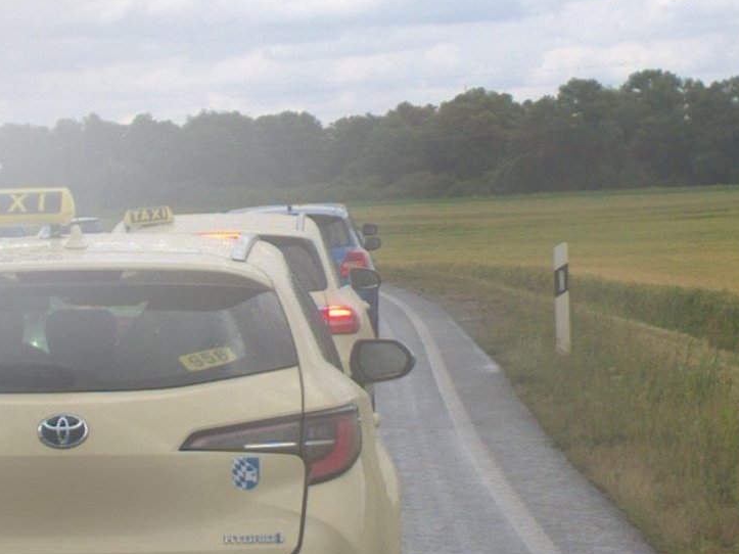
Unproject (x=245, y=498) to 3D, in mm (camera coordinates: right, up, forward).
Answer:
(-310, -551, 8760)

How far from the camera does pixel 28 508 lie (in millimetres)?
8828

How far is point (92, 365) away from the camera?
9556 mm

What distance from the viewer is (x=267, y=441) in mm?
8846

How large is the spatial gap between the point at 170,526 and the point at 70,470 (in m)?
0.29

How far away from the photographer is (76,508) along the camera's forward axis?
882 centimetres

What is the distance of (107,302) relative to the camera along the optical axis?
9147 mm

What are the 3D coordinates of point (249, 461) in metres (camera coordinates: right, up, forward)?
(-0.30, -0.46, 8.83)

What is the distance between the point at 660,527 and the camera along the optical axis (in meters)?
16.3

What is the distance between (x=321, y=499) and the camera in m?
8.84

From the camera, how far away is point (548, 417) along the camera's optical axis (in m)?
24.1

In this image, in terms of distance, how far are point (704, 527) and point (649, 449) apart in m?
4.91

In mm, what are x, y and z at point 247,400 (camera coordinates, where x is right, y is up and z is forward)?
(-306, -309, 8814)

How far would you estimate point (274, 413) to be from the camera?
888cm
